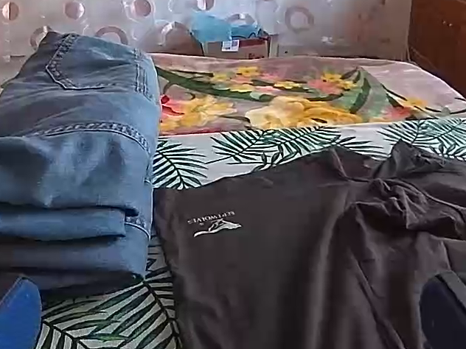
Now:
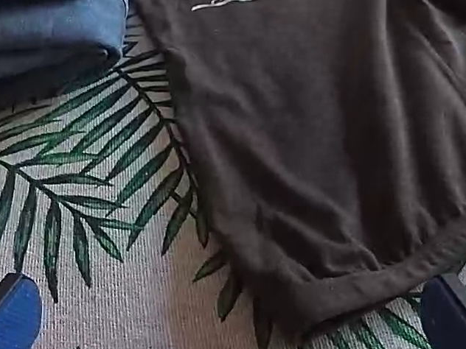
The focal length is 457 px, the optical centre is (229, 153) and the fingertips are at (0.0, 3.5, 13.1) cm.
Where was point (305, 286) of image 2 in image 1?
out of view
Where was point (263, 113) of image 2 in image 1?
[230, 318]
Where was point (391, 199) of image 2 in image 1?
out of view
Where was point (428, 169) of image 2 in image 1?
out of view
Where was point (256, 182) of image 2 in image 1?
out of view
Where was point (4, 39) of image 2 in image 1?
[71, 264]
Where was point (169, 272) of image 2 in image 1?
out of view
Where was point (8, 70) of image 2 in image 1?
[73, 282]
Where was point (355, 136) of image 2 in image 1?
[283, 335]
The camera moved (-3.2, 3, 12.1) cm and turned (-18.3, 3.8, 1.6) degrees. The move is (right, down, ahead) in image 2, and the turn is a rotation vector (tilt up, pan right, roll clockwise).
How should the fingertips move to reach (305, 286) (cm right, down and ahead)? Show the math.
Match in image 1: out of view, so can't triangulate
Depth: about 12.3 cm
Right of the camera = (x - centre x) * depth / focal length = (305 - 229) * 12.3 / 457 = 2.0 cm
Down from the camera = (y - centre y) * depth / focal length = (286 - 153) * 12.3 / 457 = 3.6 cm
Offset = (right, down, depth) - fingertips = (2.0, 3.6, 12.3) - (0.0, 3.5, 13.1) = (2.0, 0.1, -0.8) cm
Is that point where the fingertips would close? maybe
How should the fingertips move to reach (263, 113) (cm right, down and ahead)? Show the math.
Match in image 1: (230, 318)
Lens distortion: small
Without the rotation = (230, 318) rotated by (18.3, -3.8, -1.6) degrees = (203, 166)
Parallax in x = 203 - 263 = -60 px
Pixels from centre = 203 - 229 = -26 px
Depth = (focal length * move right - pixels from centre * move ahead) / parallax = (457 * (-3.2) - (-26) * 12.1) / (-60) = (-1462.4 - (-314.6)) / (-60) = -1147.8 / (-60) = 19.1 cm
Right of the camera = (x - centre x) * depth / focal length = (263 - 229) * 19.1 / 457 = 1.4 cm
Down from the camera = (y - centre y) * depth / focal length = (113 - 153) * 19.1 / 457 = -1.7 cm
Offset = (right, down, depth) - fingertips = (1.4, -1.7, 19.1) - (0.0, 3.5, 13.1) = (1.4, -5.2, 6.0) cm
Is that point where the fingertips would close? no
